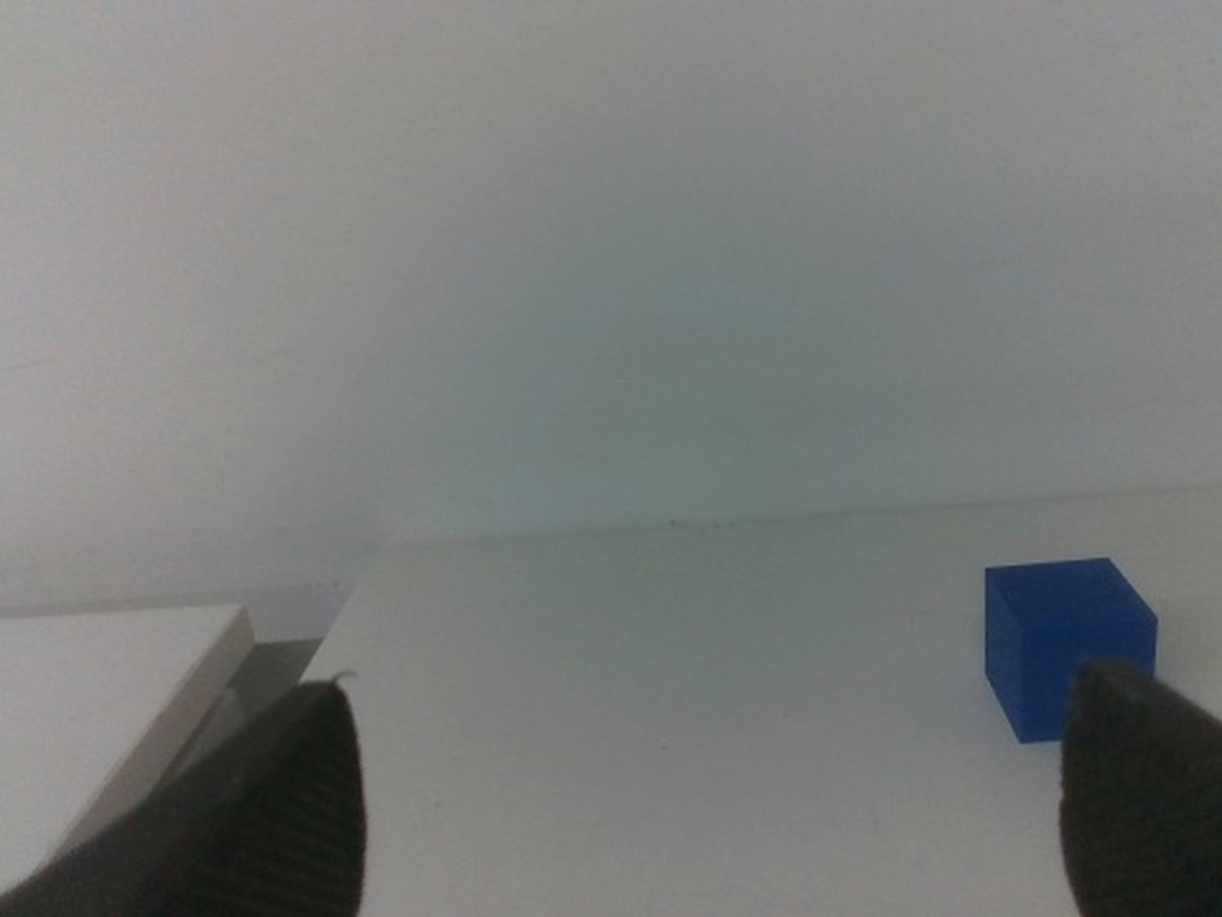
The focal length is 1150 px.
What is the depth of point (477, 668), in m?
0.54
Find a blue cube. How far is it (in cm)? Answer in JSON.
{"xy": [1067, 612], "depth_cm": 43.9}
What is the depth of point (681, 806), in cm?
43.5
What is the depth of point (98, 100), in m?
0.59
